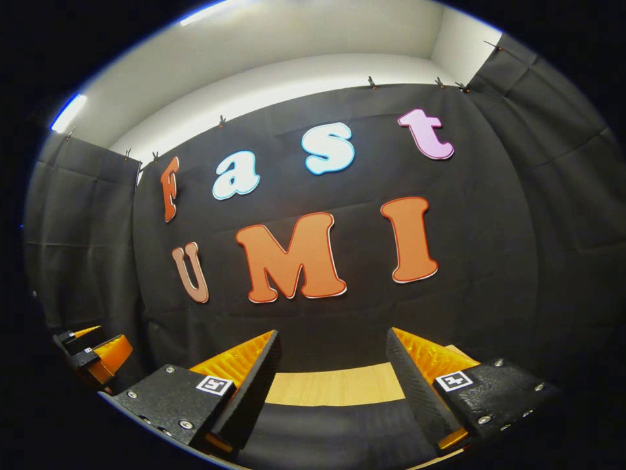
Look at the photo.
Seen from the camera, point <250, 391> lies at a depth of 6.8 centimetres.
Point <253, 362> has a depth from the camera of 9.5 centimetres.
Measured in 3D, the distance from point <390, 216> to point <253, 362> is 59.8 centimetres.
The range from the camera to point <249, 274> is 68.3 centimetres.
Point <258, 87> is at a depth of 78.0 centimetres.
